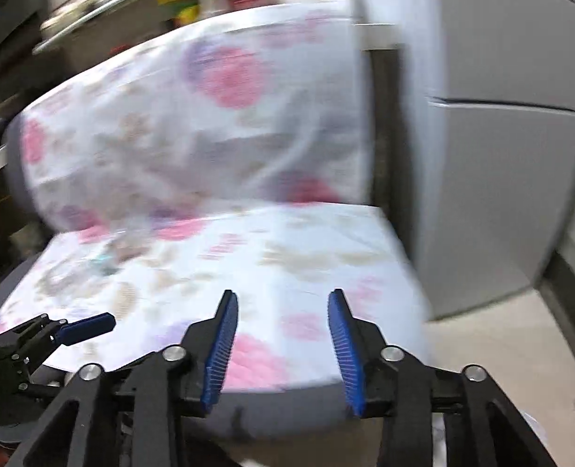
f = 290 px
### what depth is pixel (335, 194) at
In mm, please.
498 millimetres

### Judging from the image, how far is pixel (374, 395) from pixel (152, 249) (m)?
0.459 metres

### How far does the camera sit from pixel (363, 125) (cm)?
42.9 centimetres

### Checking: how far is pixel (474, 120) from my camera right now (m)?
0.393 metres

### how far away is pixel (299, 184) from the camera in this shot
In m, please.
0.506 metres

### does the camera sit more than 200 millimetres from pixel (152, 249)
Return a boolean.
True

